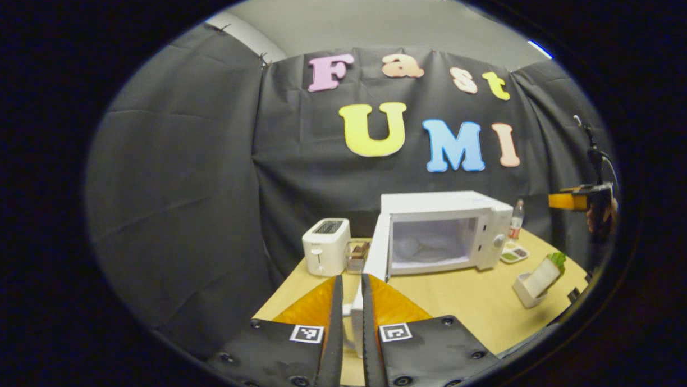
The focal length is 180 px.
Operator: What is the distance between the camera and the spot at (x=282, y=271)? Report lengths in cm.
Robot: Roughly 111.1 cm from the viewpoint.
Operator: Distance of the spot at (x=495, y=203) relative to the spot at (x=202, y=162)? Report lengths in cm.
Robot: My estimate is 117.8 cm.
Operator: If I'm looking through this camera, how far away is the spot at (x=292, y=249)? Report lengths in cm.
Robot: Maybe 106.4 cm.
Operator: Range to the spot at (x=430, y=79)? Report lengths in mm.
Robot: Maybe 781 mm.
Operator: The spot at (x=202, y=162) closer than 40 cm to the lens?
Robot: No
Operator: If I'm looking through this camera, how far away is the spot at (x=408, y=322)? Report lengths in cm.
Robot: Around 6.2 cm.
